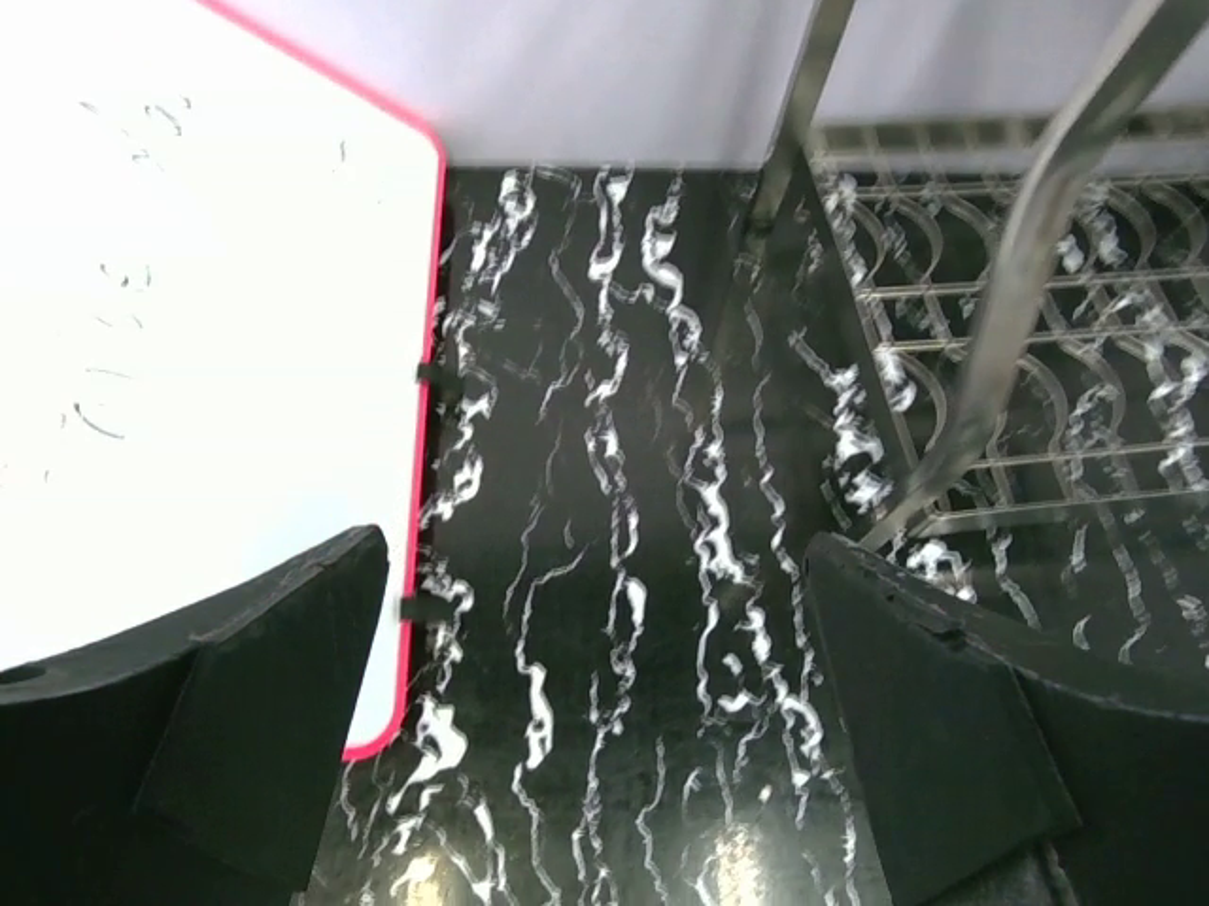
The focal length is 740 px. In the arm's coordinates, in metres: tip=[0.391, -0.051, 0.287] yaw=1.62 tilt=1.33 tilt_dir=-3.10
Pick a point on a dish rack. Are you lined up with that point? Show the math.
Dish rack: at (1026, 310)
Where the gripper would land if lowered vertically: (580, 726)
Error right in the picture ≈ 0.162 m
Error up in the picture ≈ 0.127 m
Picture right, in the arm's axes = (cos(yaw), sin(yaw)) = (cos(1.62), sin(1.62)) = (-0.049, 0.999)
Picture up, in the arm's axes = (-sin(yaw), cos(yaw)) = (-0.999, -0.049)
Move = error right · picture right + error up · picture up = 0.162 · (-0.049, 0.999) + 0.127 · (-0.999, -0.049) = (-0.135, 0.156) m
Target = tip + move = (0.391, -0.051) + (-0.135, 0.156) = (0.256, 0.105) m
Length of the move = √((-0.135)² + 0.156²) = 0.206 m
Lined up (within 0.02 m)? 0.206 ≥ 0.02, so no
